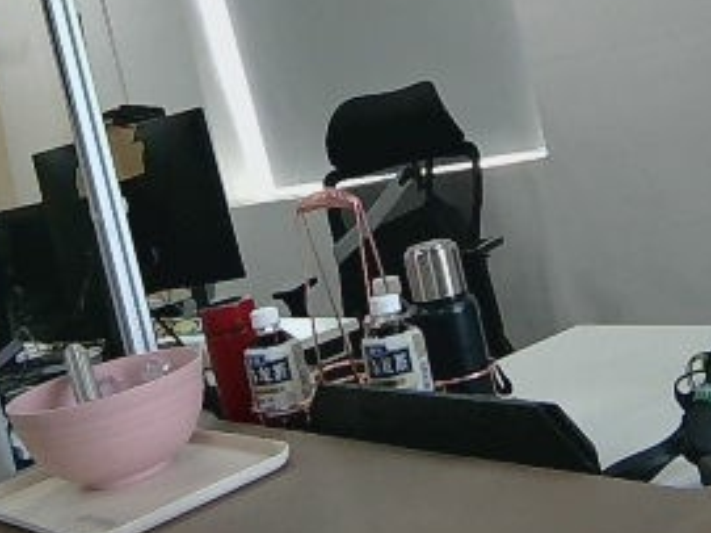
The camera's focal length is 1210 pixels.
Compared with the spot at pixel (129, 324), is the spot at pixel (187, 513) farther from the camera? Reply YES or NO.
NO

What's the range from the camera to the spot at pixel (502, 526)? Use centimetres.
About 86.2cm

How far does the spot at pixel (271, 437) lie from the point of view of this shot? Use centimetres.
About 125.6cm

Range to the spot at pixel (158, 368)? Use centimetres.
About 130.3cm

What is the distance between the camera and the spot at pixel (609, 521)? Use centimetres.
About 82.4cm

